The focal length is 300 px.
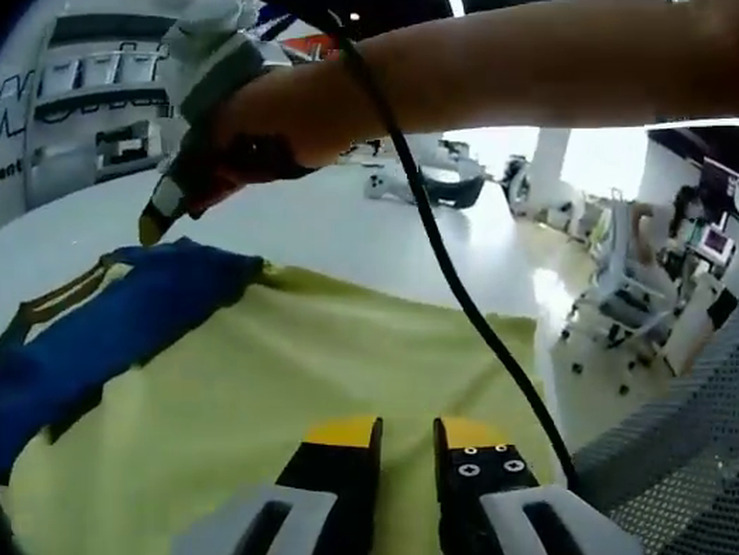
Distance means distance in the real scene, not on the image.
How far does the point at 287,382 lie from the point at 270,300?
66 mm

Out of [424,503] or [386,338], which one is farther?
[386,338]

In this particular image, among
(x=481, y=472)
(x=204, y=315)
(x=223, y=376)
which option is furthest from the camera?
(x=204, y=315)

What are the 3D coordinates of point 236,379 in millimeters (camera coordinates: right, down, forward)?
(-71, 52, 141)

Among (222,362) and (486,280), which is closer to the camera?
(222,362)

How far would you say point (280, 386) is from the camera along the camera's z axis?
0.455ft

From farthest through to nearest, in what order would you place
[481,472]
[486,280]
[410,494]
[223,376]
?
[486,280] → [223,376] → [410,494] → [481,472]

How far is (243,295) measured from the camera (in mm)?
193

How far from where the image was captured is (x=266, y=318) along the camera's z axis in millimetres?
177

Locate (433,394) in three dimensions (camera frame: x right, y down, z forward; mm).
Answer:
(29, 55, 131)

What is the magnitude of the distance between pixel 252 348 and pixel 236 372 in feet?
0.059

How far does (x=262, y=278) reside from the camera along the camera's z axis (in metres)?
0.205

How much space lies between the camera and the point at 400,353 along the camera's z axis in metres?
0.156

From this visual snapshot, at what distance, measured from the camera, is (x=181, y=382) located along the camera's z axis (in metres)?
0.134

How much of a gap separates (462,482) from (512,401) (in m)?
0.080

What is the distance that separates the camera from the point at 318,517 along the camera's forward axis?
52 millimetres

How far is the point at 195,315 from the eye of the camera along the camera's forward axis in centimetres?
17.2

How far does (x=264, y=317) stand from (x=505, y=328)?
151mm

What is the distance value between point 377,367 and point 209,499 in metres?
0.105

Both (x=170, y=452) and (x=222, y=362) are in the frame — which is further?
(x=222, y=362)

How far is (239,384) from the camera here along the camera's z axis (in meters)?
0.138

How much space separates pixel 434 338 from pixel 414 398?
0.044m

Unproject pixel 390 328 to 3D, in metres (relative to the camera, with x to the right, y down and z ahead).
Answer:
(0.012, 0.029, 0.172)
